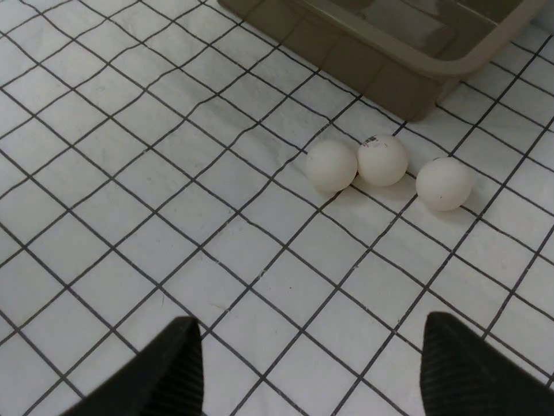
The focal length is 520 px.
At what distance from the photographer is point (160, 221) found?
15.48 inches

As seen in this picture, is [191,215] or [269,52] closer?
[191,215]

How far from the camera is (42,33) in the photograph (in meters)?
0.502

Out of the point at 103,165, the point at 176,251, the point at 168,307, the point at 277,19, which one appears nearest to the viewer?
the point at 168,307

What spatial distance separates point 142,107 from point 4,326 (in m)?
0.204

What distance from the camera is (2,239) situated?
384 millimetres

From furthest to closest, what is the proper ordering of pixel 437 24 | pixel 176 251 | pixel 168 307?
pixel 437 24
pixel 176 251
pixel 168 307

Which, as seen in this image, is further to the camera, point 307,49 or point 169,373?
point 307,49

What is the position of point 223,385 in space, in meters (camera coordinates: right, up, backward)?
(-0.033, -0.111, -0.329)

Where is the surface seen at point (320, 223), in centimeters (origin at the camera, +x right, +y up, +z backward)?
(3.3, -1.2, -39.1)

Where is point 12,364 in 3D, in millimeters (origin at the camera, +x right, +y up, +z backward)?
(-166, -98, -336)

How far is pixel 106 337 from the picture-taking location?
1.131 feet

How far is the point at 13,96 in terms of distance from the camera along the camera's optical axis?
460 millimetres

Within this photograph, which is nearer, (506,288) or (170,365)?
(170,365)

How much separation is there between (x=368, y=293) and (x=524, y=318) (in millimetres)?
108

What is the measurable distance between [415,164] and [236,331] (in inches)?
7.78

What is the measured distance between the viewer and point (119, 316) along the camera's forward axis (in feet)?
1.158

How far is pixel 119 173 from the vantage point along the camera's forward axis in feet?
1.366

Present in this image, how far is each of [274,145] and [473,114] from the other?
0.581 feet

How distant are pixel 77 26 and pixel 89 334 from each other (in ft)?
1.010

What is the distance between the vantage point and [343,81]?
0.465 meters

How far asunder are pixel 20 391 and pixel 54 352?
0.029 meters

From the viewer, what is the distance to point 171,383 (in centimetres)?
9.3
